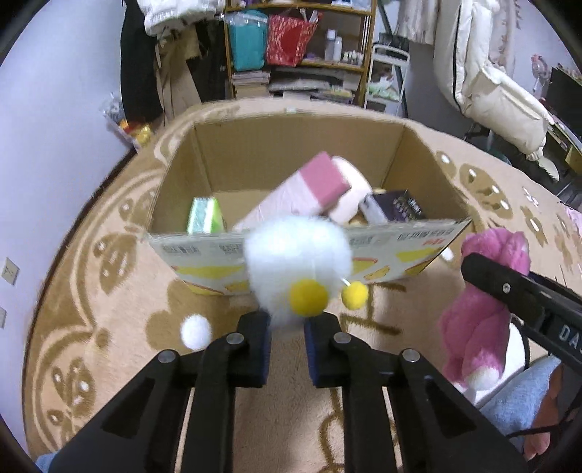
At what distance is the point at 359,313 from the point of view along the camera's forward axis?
208 millimetres

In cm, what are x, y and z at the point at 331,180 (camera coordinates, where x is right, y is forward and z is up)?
(3.3, 16.6, 4.4)

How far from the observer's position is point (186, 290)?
213 millimetres

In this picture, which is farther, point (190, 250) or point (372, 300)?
point (372, 300)

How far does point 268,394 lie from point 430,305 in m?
0.20

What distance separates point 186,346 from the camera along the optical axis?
0.18 meters

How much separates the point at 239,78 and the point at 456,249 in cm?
113.3

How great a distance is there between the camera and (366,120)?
0.21 meters

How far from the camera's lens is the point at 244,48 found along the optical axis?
74.0cm

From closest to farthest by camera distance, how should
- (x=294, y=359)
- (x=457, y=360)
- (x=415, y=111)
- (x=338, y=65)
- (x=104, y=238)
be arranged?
1. (x=457, y=360)
2. (x=294, y=359)
3. (x=104, y=238)
4. (x=338, y=65)
5. (x=415, y=111)

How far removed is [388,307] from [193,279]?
0.19 meters

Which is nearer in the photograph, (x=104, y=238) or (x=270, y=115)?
(x=270, y=115)

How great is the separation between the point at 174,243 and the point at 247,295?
109 millimetres

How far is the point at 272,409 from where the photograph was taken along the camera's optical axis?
0.15 meters

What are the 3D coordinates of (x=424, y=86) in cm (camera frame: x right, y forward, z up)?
(86.2, 97.6, 95.6)

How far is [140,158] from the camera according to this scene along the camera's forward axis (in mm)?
377

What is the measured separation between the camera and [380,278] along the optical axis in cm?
20.8

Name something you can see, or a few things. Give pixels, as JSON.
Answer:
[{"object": "patterned rug", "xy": [91, 291]}, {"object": "blue trouser leg", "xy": [517, 397]}]
